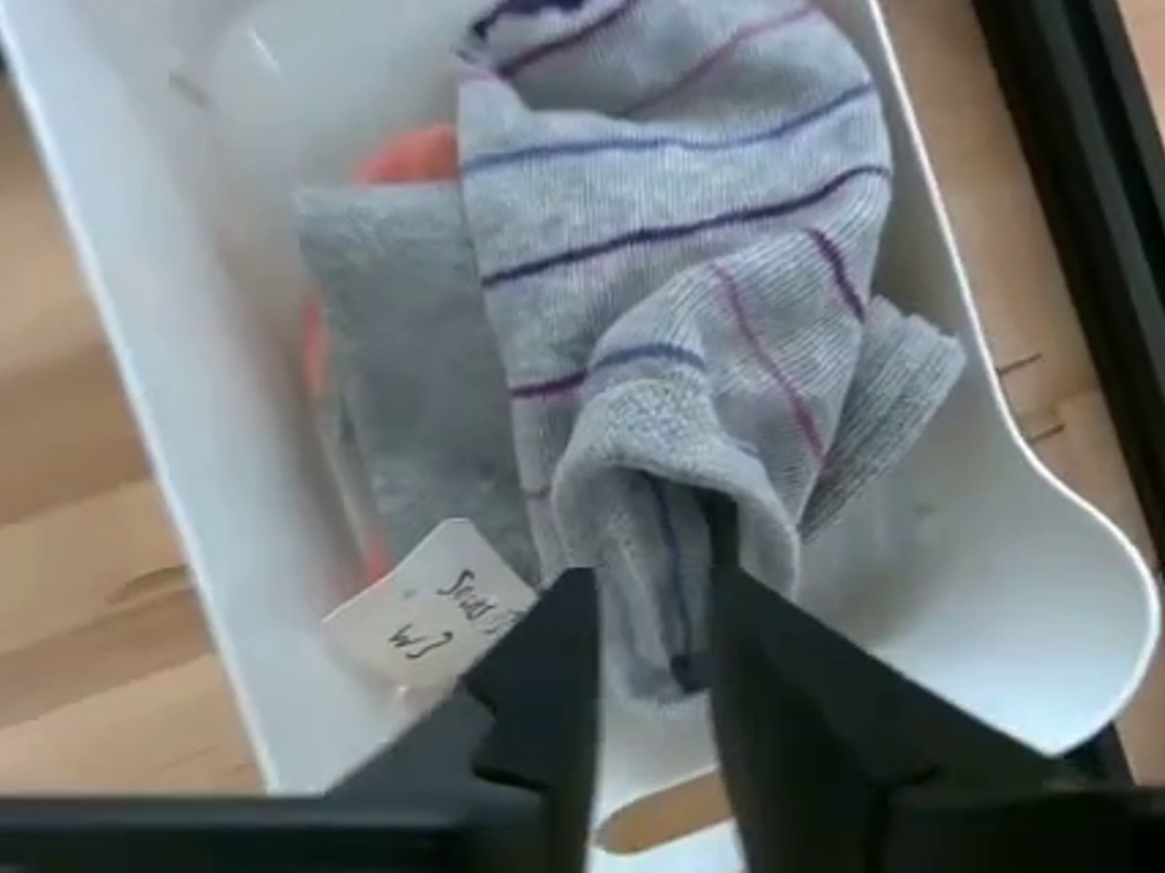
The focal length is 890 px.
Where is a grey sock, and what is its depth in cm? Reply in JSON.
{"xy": [675, 145], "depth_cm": 16.2}
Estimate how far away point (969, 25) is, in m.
0.220
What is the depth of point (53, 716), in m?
0.206
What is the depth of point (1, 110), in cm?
20.1
